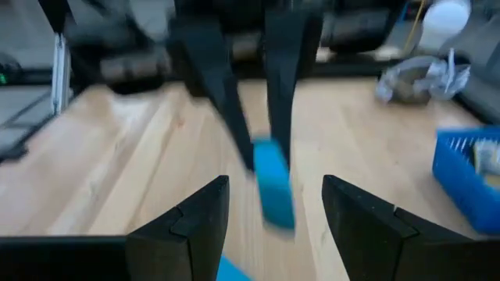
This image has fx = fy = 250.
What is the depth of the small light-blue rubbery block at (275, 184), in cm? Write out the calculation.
True span: about 1.1 cm
Endpoints: (259, 187), (289, 182)
Apparent span = sqrt((289 - 259)^2 + (187 - 182)^2) = 30 px
Distance = focal length * true span / apparent span = 250 * 1.1 / 30 = 9.2 cm
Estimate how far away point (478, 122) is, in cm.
39.6
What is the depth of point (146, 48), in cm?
14.9
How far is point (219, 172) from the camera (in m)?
0.333
